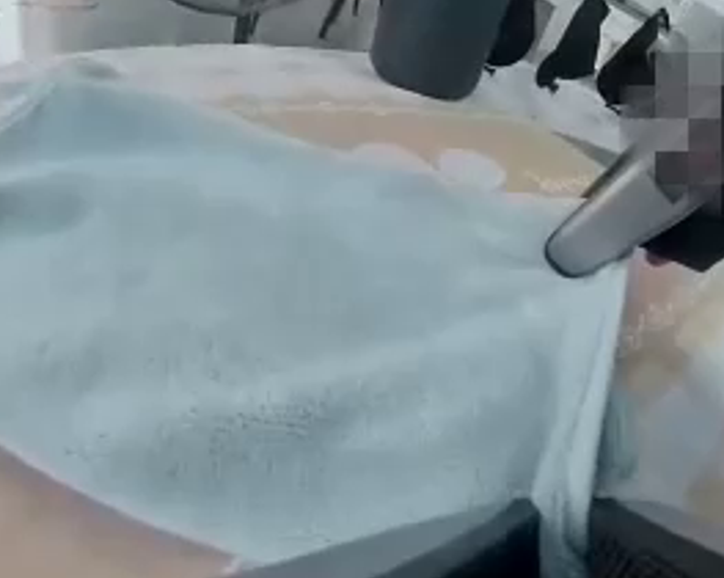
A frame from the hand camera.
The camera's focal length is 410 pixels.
distance camera to the point at (339, 527) (centimetres) = 13
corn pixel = no corn visible
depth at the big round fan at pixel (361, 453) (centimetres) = big round fan not visible
the point at (659, 301) z-depth (centimetres) = 25
towel (x, y) = (218, 339)
